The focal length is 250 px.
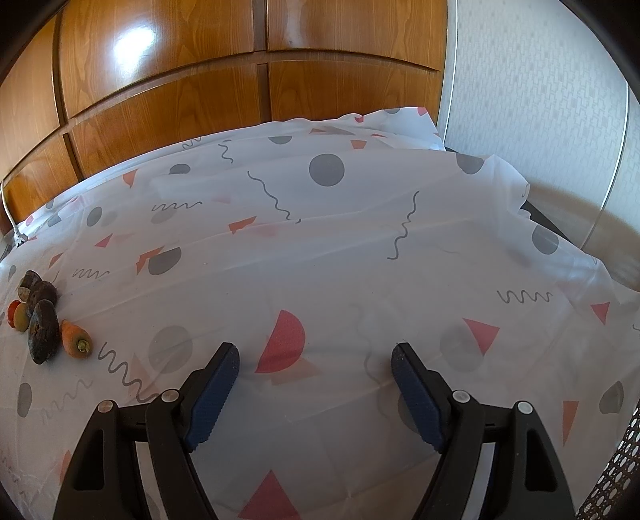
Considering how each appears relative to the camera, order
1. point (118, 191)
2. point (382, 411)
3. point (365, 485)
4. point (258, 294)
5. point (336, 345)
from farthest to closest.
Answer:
point (118, 191), point (258, 294), point (336, 345), point (382, 411), point (365, 485)

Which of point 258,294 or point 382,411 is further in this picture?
point 258,294

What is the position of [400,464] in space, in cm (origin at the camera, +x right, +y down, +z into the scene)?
(3.6, 7.9, 7.8)

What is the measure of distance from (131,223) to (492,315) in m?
0.340

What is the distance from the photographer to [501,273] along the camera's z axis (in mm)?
154

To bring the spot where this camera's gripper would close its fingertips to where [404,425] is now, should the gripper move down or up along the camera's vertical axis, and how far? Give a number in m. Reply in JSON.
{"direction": "down", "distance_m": 0.029}

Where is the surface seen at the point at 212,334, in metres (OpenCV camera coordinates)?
(-0.056, 0.031, 0.125)

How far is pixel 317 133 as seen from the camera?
0.349 m

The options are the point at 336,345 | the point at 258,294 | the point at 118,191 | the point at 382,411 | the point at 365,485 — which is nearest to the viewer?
the point at 365,485

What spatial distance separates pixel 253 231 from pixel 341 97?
354 millimetres

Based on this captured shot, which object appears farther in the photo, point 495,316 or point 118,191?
point 118,191

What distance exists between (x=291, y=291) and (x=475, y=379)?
0.117 metres

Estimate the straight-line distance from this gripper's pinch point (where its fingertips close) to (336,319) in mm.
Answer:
18

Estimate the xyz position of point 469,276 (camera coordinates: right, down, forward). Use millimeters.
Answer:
(112, -2, 153)

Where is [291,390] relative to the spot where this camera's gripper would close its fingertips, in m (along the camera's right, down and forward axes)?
(-0.012, 0.015, -0.024)

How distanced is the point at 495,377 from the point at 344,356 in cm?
8.8

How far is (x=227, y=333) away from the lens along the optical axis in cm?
12.6

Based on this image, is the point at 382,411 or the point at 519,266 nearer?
the point at 382,411

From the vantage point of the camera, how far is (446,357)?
0.113 m

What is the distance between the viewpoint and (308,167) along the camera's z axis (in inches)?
7.95

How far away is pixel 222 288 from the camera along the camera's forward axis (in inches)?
5.79

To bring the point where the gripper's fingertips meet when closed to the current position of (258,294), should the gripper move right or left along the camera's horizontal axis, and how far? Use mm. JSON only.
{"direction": "left", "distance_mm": 35}

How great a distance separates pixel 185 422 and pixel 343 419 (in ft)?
0.215

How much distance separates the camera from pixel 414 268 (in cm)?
15.7

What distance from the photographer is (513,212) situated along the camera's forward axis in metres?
0.170

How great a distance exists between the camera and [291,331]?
12.7 cm

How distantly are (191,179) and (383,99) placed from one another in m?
0.386
